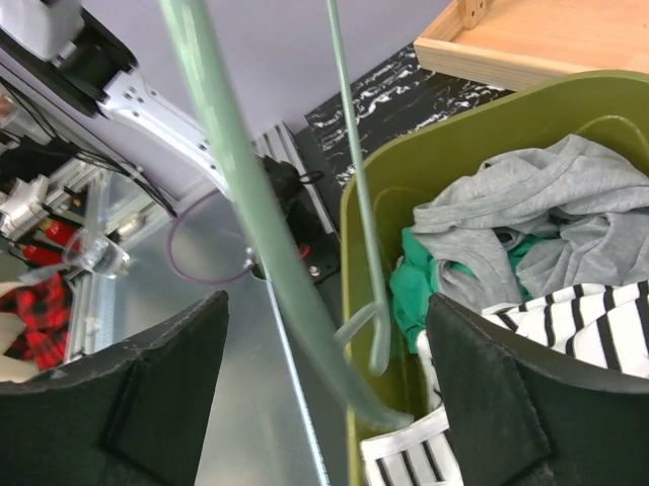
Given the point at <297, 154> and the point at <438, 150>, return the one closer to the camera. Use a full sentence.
Of the point at <438, 150> and the point at <297, 154>, the one nearer the lens is the point at <438, 150>.

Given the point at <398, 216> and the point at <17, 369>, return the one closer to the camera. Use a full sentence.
Of the point at <17, 369> and the point at <398, 216>, the one nearer the lens is the point at <398, 216>.

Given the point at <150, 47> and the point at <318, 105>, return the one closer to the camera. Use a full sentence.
Of the point at <318, 105> and the point at <150, 47>, the one nearer the lens is the point at <150, 47>.

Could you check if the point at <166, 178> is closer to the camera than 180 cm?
Yes.

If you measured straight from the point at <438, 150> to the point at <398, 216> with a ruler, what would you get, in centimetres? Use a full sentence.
distance from the point at <438, 150> to the point at <398, 216> is roughly 8.4 cm

